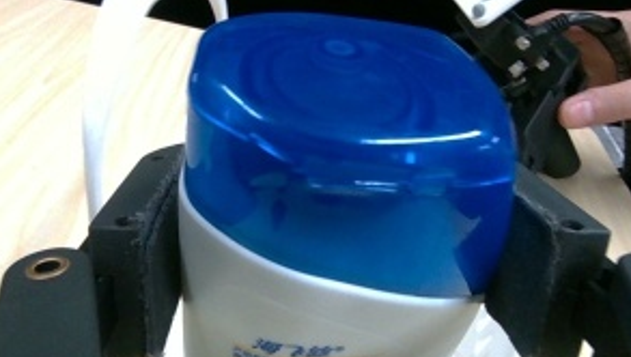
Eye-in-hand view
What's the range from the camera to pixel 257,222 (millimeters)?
roughly 66 millimeters

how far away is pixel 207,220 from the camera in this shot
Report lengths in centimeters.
roughly 7.1 centimeters

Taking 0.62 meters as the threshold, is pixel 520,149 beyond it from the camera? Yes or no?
no

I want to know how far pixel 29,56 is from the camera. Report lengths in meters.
roughly 0.328 meters

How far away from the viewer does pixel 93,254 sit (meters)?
roughly 0.069 meters

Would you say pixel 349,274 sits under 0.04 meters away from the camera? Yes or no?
no

